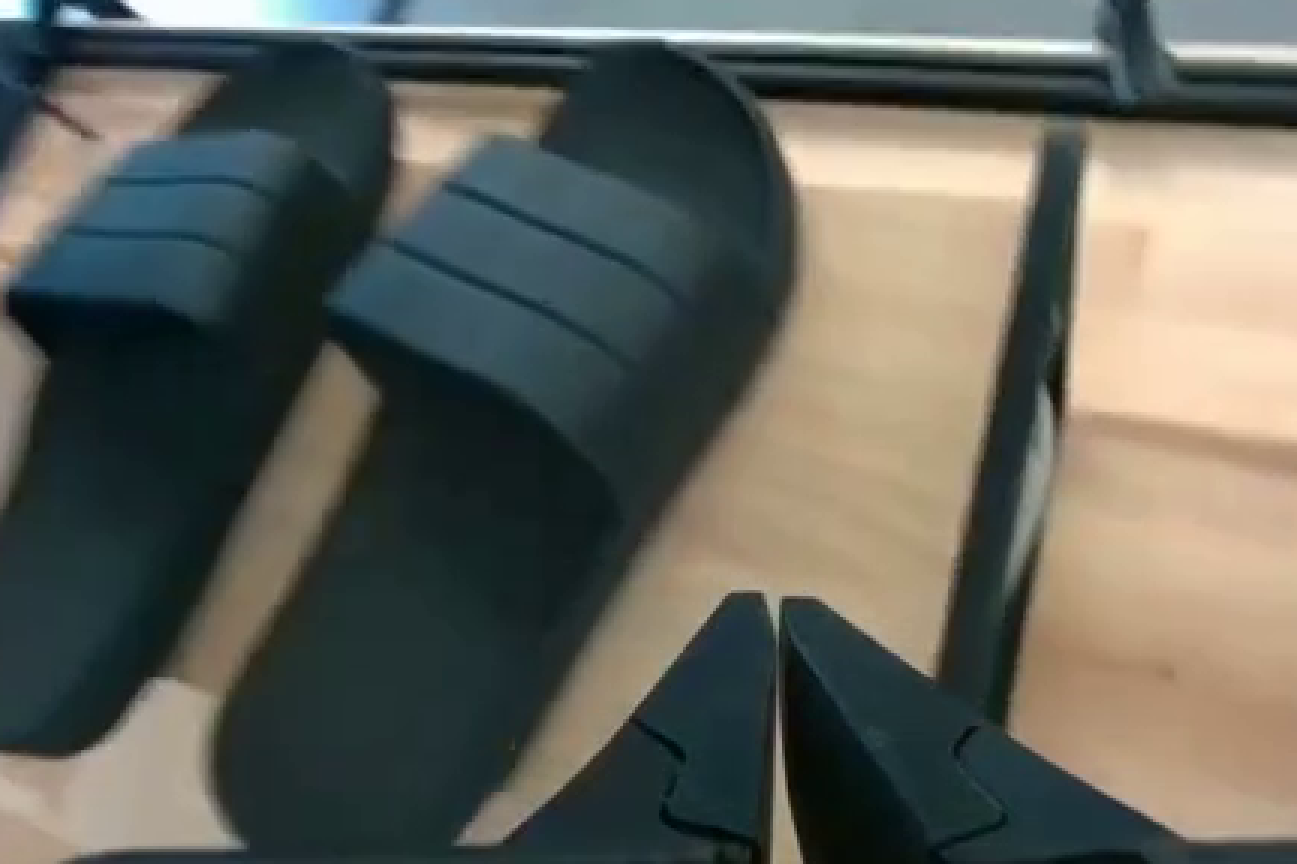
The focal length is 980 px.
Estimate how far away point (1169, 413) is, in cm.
39.2
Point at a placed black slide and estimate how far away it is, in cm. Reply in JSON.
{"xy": [558, 317], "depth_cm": 25.4}
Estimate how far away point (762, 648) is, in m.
0.088
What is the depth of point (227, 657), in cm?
30.6
